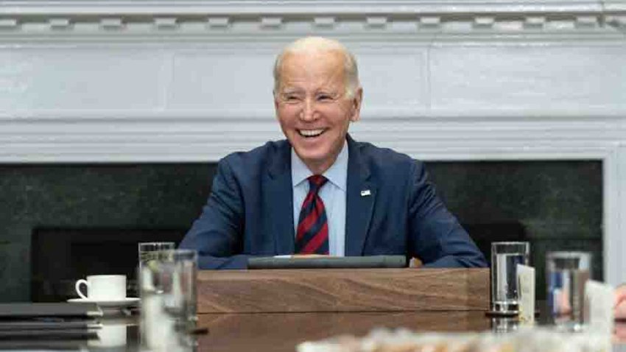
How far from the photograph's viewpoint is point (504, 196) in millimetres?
9016

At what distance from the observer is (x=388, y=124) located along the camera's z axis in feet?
29.1

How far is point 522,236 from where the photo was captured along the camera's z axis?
8.95 meters

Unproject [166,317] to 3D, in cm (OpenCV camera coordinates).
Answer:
(-17, 16, 300)

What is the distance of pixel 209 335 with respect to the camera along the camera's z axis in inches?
143

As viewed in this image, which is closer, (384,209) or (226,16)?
(384,209)

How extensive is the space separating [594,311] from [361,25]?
19.7ft

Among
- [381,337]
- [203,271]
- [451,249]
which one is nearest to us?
[381,337]

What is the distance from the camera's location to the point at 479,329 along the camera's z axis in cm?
372

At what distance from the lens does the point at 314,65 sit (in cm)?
627

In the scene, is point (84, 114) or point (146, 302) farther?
point (84, 114)

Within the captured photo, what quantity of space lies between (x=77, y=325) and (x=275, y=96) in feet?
8.63

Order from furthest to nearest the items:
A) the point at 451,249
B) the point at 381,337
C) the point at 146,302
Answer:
the point at 451,249
the point at 146,302
the point at 381,337

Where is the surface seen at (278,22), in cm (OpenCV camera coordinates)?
(-12, -52, 887)

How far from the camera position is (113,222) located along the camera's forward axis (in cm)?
902

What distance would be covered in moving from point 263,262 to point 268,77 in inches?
166

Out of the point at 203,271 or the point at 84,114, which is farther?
the point at 84,114

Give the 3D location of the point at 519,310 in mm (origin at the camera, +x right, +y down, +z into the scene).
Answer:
(331, 215, 4180)

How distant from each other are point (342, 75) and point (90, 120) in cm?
266

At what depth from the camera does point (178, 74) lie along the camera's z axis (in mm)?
8891

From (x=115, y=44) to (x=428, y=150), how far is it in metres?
1.13

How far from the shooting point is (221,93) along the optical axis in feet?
29.2

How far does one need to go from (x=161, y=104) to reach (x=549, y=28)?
1353mm
